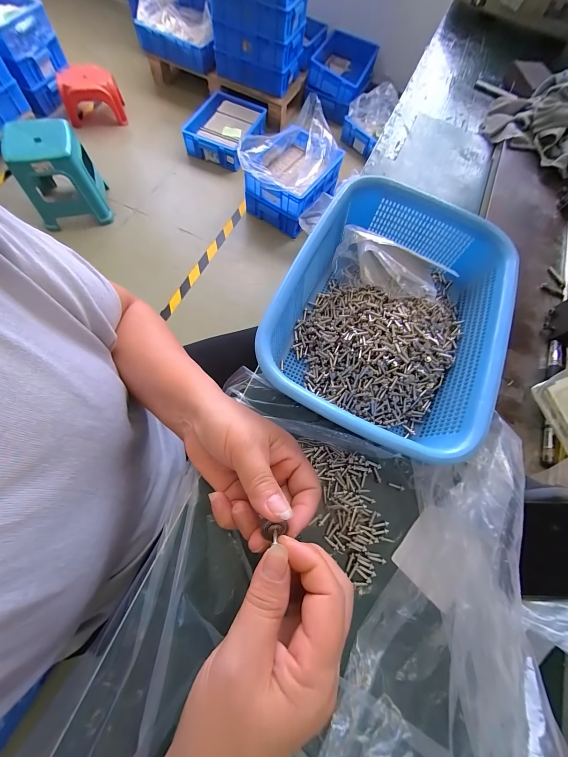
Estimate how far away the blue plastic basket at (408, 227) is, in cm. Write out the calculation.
Opposite edges: (270, 301), (496, 405)
Actual span ≈ 26.3 cm
Apparent span = sqrt((496 - 270)^2 + (405 - 301)^2) = 249 px
Focal length ≈ 280 px
Distance from the camera = focal length * actual span / apparent span = 280 * 26.3 / 249 = 29.6 cm
